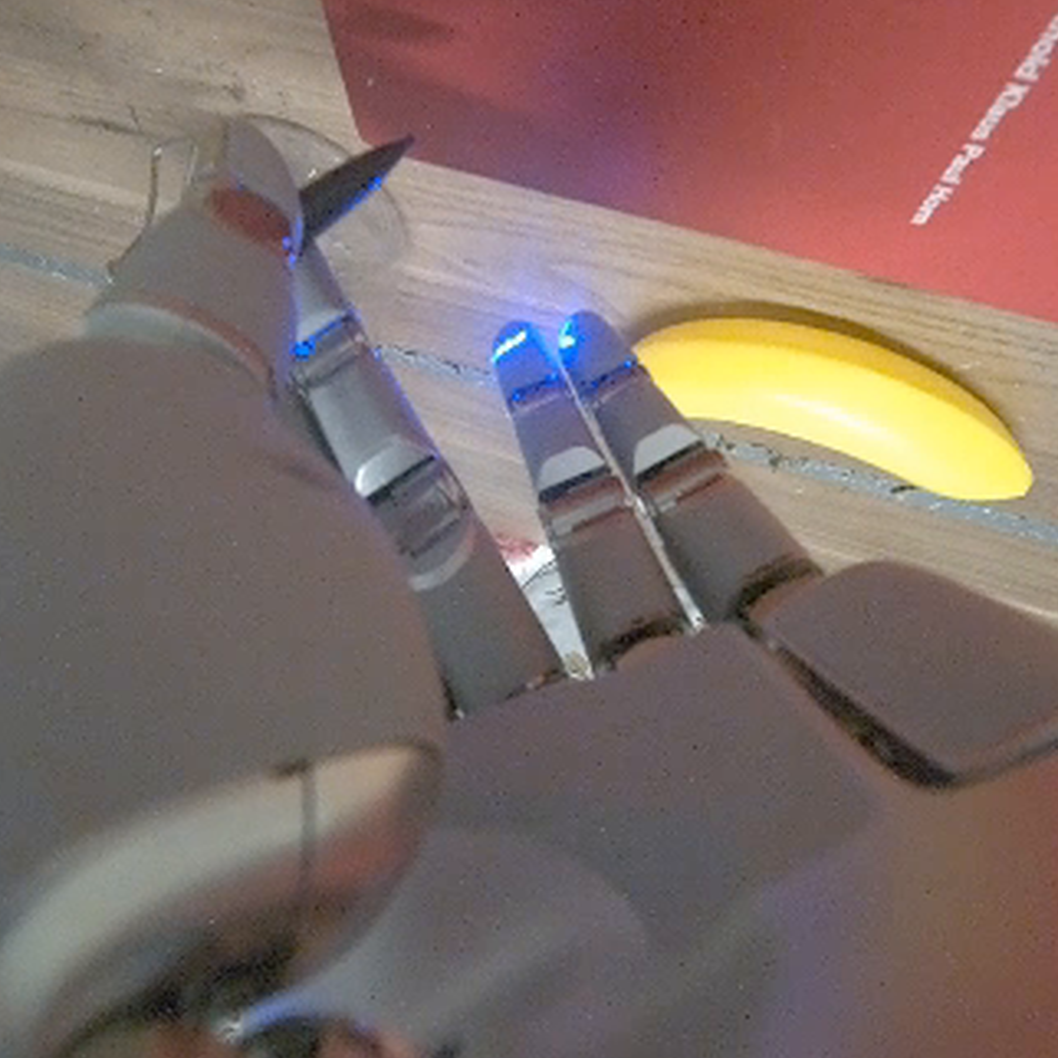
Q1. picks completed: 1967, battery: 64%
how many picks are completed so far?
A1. 1967 picks

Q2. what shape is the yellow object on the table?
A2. long and curved

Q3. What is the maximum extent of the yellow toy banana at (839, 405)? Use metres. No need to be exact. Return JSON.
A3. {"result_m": 0.14}

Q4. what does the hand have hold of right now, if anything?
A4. can't tell for sure, maybe a clear item by the thumb

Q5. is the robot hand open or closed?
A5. partly open

